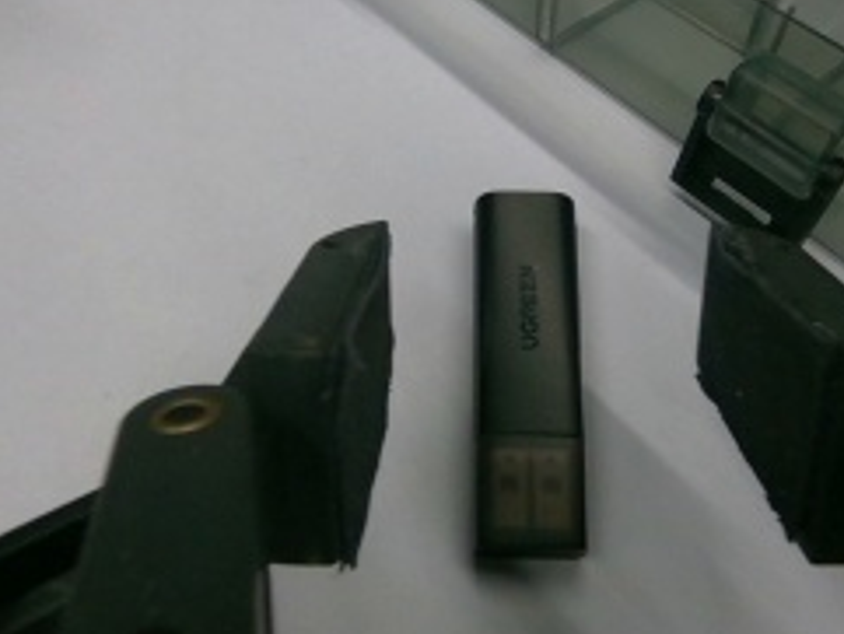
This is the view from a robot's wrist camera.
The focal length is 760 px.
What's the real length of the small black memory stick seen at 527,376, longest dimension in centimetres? 6.0
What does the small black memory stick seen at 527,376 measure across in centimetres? 1.6
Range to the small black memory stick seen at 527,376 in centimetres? 11.7
